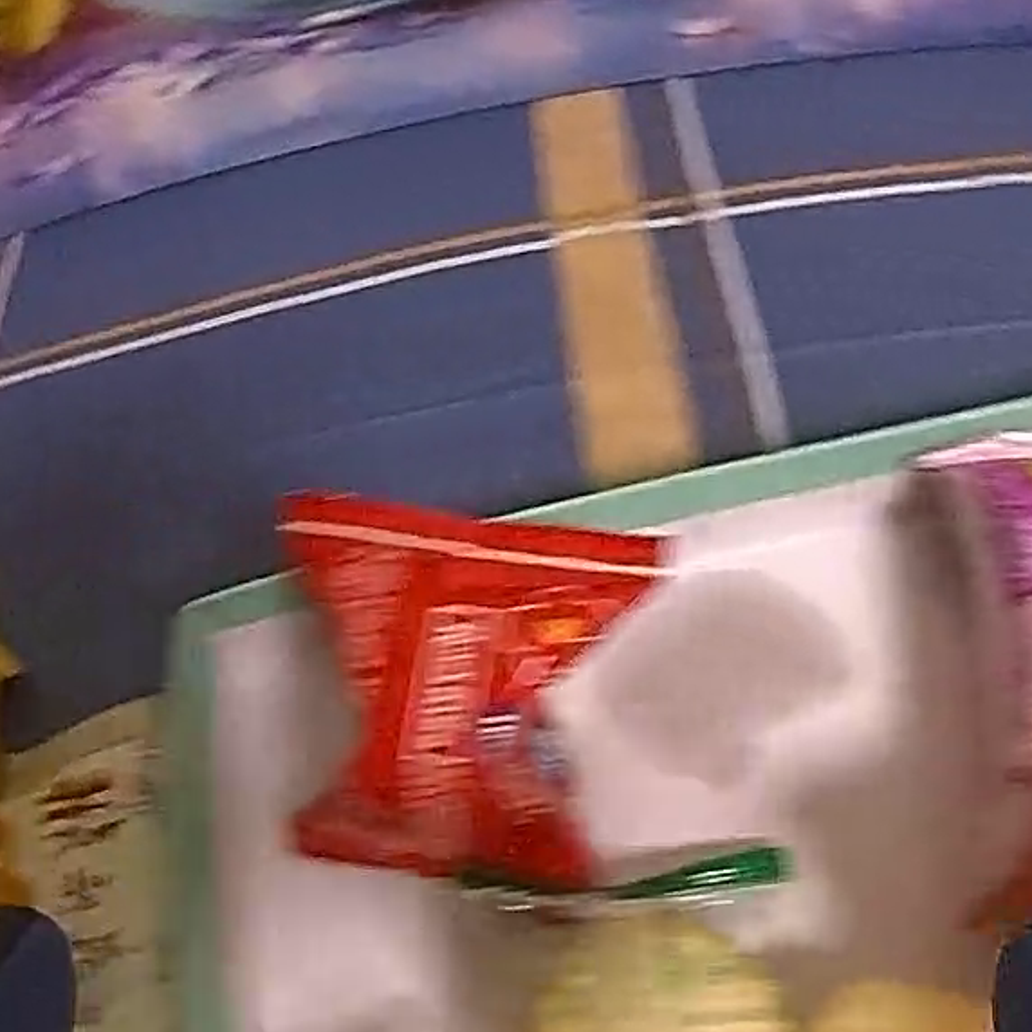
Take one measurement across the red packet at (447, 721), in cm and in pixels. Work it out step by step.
Actual size ≈ 6.6 cm
Edges: (427, 871), (475, 521)
Size in pixels = √((475 - 427)² + (871 - 521)²) = 353 px
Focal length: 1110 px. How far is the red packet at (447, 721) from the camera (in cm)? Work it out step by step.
Depth = focal length · actual size / size in pixels = 1110 · 6.6 / 353 = 20.8 cm
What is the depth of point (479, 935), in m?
0.22
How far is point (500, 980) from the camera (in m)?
0.22
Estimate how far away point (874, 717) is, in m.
0.23
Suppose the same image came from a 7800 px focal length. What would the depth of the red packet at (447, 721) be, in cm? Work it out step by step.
Depth = focal length · actual size / size in pixels = 7800 · 6.6 / 353 = 145.8 cm
